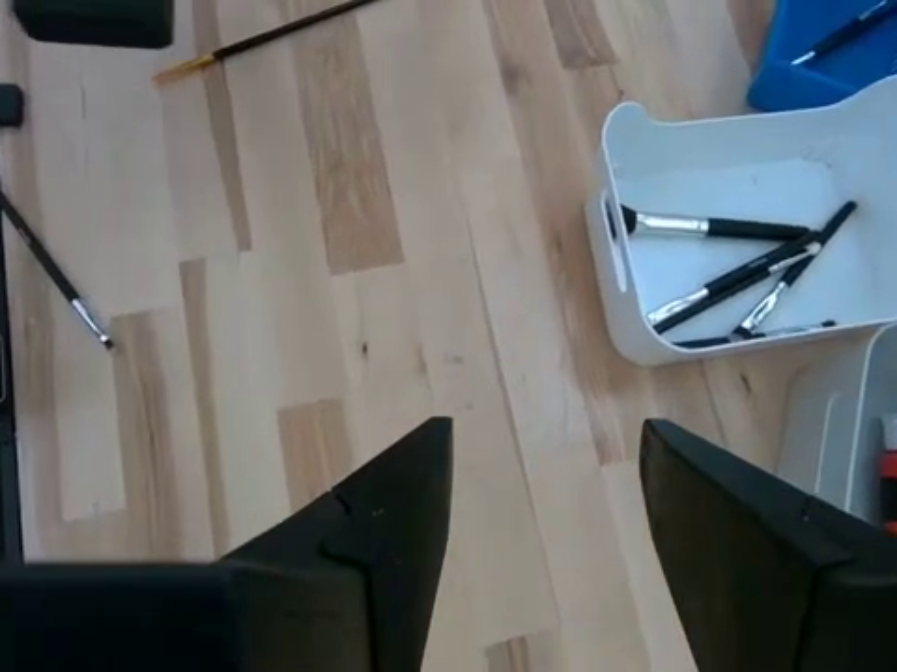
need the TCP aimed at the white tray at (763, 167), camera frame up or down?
Up

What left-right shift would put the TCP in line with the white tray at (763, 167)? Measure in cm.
17 centimetres right

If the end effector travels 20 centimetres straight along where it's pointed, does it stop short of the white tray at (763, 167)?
Yes

